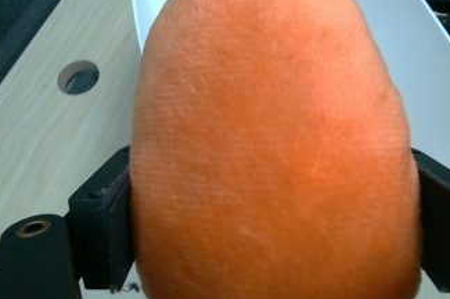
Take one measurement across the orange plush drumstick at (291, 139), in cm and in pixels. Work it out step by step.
True span ≈ 6.6 cm
Edges: (133, 139), (409, 139)
Apparent span = 409 - 133 = 276 px
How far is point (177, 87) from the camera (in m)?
0.07
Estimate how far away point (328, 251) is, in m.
0.06
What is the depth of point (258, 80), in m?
0.06
